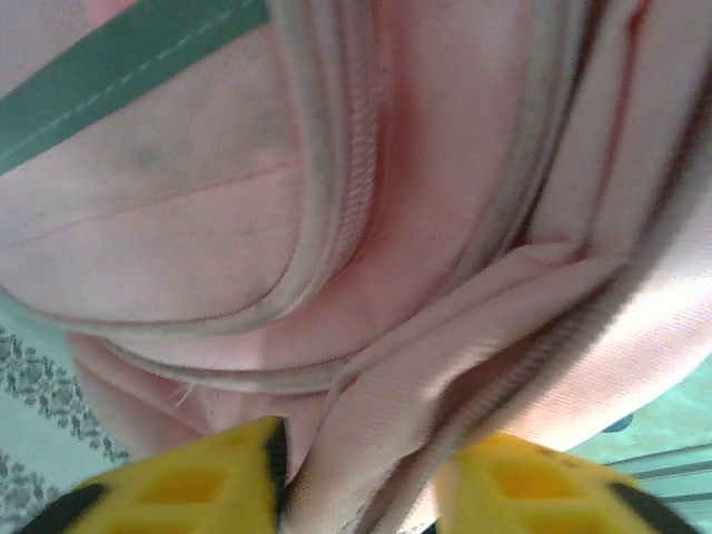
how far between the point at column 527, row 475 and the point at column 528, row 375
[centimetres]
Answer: The distance of the point at column 527, row 475 from the point at column 528, row 375 is about 1.8 centimeters.
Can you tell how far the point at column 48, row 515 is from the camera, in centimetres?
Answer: The distance from the camera to the point at column 48, row 515 is 5.8 centimeters.
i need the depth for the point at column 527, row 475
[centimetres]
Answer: Along the camera's viewing axis, the point at column 527, row 475 is 7.1 centimeters out.
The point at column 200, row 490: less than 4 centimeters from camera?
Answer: no
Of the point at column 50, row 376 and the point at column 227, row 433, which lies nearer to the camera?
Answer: Of the point at column 50, row 376 and the point at column 227, row 433, the camera is closer to the point at column 227, row 433.
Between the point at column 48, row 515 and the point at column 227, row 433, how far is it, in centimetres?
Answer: A straight line from the point at column 227, row 433 to the point at column 48, row 515 would be 3.0 centimeters long.
